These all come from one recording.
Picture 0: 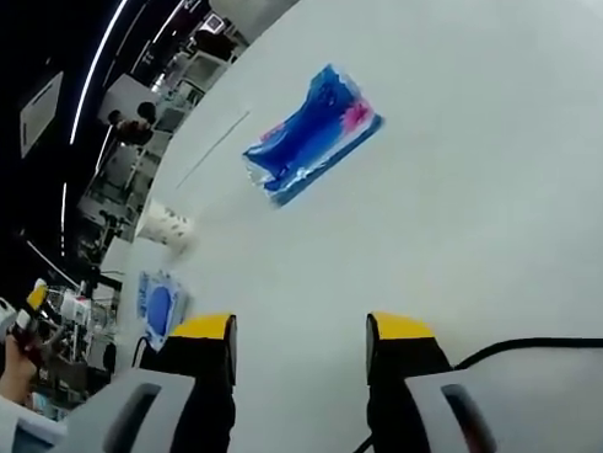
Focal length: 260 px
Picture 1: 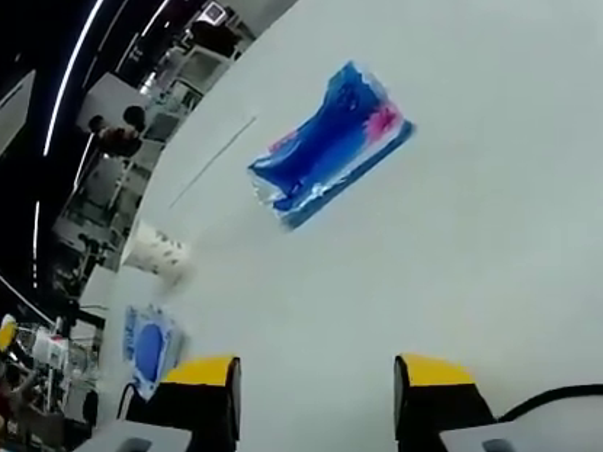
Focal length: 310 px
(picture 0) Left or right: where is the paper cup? left
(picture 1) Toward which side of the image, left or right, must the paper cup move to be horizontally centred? right
